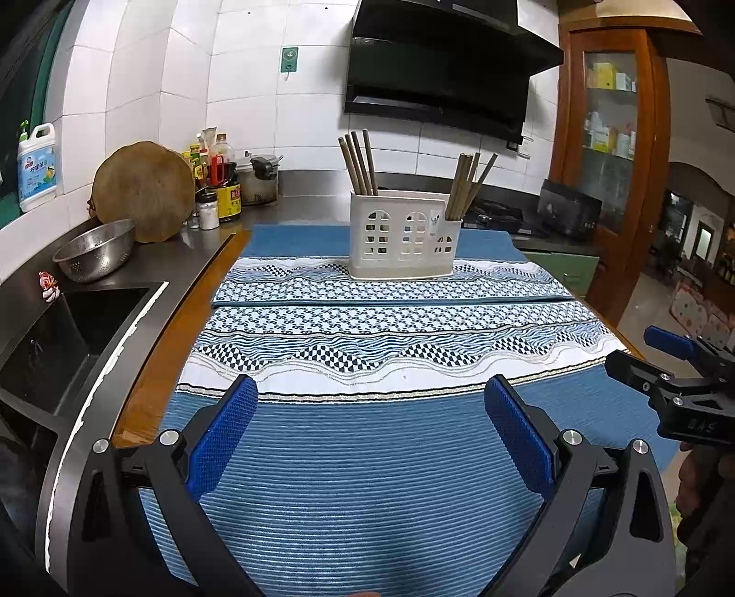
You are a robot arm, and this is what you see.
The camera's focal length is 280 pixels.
closer one? pixel [336, 367] / pixel [182, 190]
Answer: pixel [336, 367]
distance camera pixel [567, 256]
Answer: 98.2 centimetres
So how far away from us is pixel [222, 496] in this picture?
Answer: 16.1 centimetres
Between pixel [568, 242] and pixel [371, 443], what's the distance?
Answer: 123.9 centimetres
depth check: pixel [568, 242] vs pixel [225, 383], which is farther
Answer: pixel [568, 242]
Compute the depth of pixel [371, 443] in camera coordinates.
Answer: 22.6 centimetres
Quick check: how far is pixel [567, 256] from pixel [336, 367]?
Answer: 112.4 centimetres
